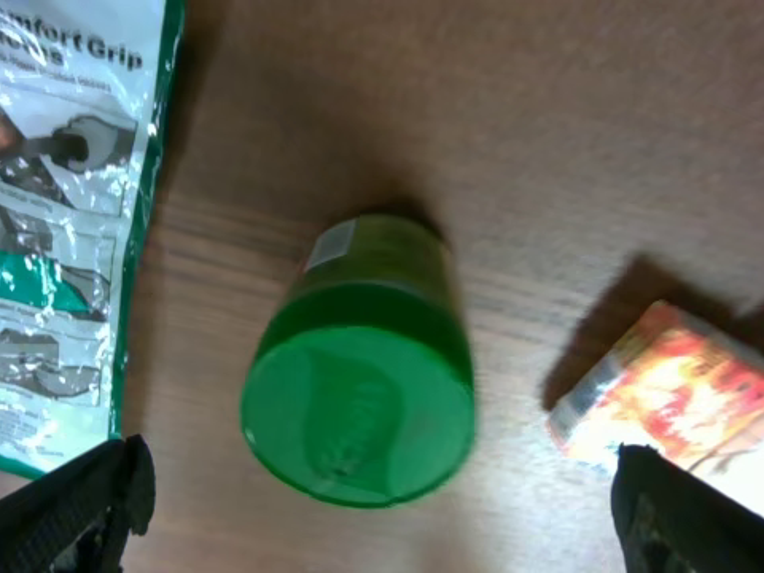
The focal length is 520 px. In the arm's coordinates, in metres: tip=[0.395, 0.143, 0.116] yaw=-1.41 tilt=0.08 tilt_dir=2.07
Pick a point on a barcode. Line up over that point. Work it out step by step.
Barcode: at (331, 247)
Where the gripper would land: (380, 360)
Offset right in the image: about -0.020 m
Offset up in the image: about 0.009 m
Image right, in the arm's axes = (cos(yaw), sin(yaw)) = (cos(-1.41), sin(-1.41)) = (0.160, -0.987)
Image up, in the arm's axes = (-sin(yaw), cos(yaw)) = (0.987, 0.160)
Move = offset right * image right + offset up * image up = -0.020 * (0.160, -0.987) + 0.009 * (0.987, 0.160) = (0.006, 0.021) m
New position = tip + move = (0.395, 0.143) + (0.006, 0.021) = (0.401, 0.164) m
Length of the move = sqrt(0.006^2 + 0.021^2) = 0.022 m
Lined up to begin with (within 0.02 m)? 0.022 >= 0.02, so no
